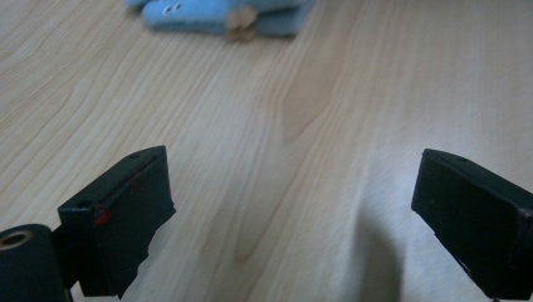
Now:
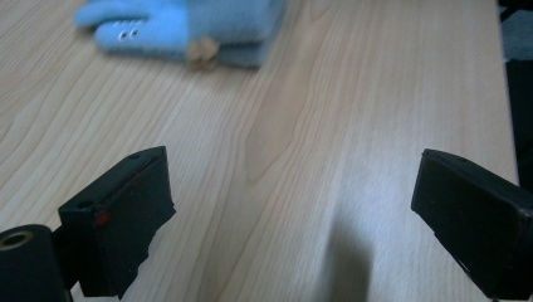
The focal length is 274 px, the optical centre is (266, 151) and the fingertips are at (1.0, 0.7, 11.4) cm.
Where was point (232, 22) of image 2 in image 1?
out of view
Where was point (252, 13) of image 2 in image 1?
out of view
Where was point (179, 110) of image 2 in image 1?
[218, 76]
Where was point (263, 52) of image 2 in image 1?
[300, 17]
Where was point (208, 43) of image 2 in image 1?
[246, 11]
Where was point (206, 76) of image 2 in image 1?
[244, 46]
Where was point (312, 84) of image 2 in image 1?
[349, 50]
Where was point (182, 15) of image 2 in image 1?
out of view
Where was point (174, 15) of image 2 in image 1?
out of view
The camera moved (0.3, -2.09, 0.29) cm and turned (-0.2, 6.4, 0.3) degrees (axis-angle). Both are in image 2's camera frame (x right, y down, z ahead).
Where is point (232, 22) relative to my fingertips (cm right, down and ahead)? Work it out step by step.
Match in image 1: out of view, so can't triangulate
Depth by eye: about 13.8 cm
Right of the camera = (x - centre x) * depth / focal length = (232 - 266) * 13.8 / 274 = -1.7 cm
Down from the camera = (y - centre y) * depth / focal length = (22 - 151) * 13.8 / 274 = -6.5 cm
Offset = (right, down, depth) - fingertips = (-1.7, -6.5, 13.8) - (1.0, 0.7, 11.4) = (-2.7, -7.2, 2.4) cm
If I closed now, would that point be between the fingertips? no
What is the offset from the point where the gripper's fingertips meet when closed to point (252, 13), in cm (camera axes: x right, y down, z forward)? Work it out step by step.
Match in image 1: out of view, so can't triangulate
Depth by eye: about 13.5 cm
Right of the camera = (x - centre x) * depth / focal length = (252 - 266) * 13.5 / 274 = -0.7 cm
Down from the camera = (y - centre y) * depth / focal length = (13 - 151) * 13.5 / 274 = -6.8 cm
Offset = (right, down, depth) - fingertips = (-0.7, -6.8, 13.5) - (1.0, 0.7, 11.4) = (-1.7, -7.5, 2.1) cm
If I closed now, would that point be between the fingertips? no
